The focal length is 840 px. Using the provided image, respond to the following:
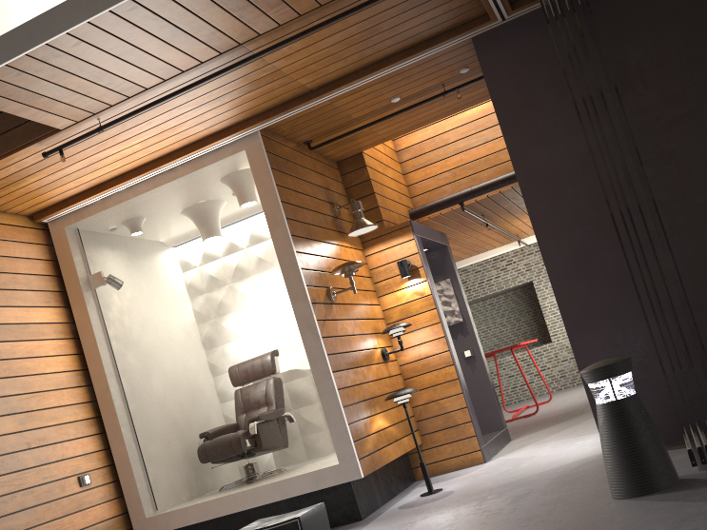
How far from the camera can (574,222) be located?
5754mm

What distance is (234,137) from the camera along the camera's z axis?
250 inches

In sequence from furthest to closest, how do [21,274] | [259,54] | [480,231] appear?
[480,231], [21,274], [259,54]

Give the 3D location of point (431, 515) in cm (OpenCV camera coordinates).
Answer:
(52, 166, 547)

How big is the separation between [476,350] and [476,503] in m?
3.52

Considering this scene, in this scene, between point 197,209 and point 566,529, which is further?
point 197,209

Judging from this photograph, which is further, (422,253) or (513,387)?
(513,387)

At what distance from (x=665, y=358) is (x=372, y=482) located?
2.48m

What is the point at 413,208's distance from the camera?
8936mm

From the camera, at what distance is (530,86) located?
5905mm

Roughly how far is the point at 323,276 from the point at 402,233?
1383 mm

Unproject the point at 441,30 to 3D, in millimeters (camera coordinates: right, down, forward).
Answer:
(586, -1556, 5782)

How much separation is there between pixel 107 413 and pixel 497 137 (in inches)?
191

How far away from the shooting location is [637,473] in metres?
4.12

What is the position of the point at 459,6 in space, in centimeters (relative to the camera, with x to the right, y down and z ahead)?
(67, -163, 549)

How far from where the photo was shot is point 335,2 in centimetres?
494

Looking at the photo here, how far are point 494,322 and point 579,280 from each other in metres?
10.6

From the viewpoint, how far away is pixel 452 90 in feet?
22.3

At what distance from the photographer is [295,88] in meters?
5.98

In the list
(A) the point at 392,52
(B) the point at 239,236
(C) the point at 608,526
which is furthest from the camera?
(B) the point at 239,236

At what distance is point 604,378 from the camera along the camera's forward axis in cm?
424

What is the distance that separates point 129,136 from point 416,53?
2.05 meters

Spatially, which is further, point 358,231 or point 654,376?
point 358,231
